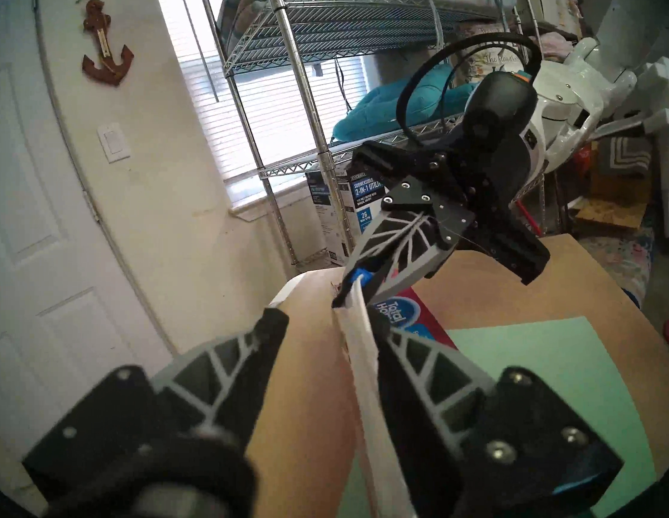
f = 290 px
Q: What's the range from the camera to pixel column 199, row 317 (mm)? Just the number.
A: 1036
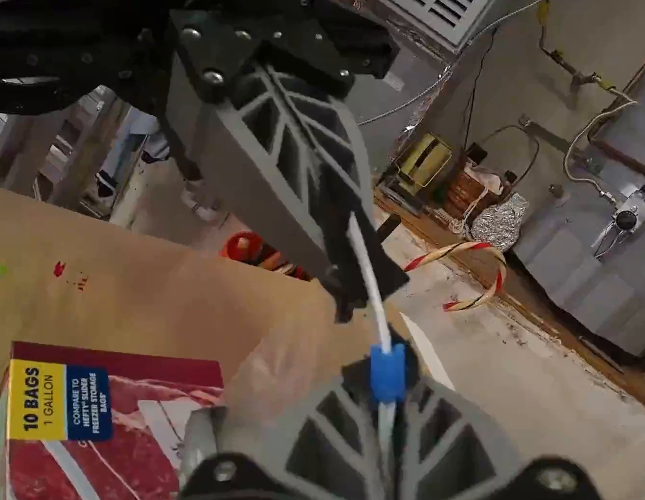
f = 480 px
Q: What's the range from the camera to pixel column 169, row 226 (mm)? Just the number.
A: 1419
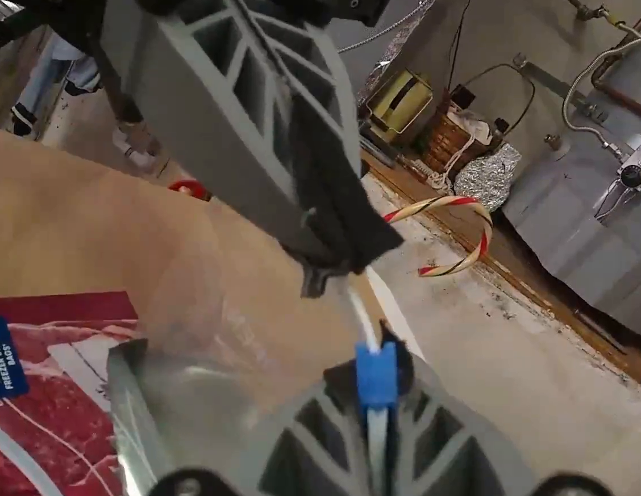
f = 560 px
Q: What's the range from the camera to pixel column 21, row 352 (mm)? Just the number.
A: 159
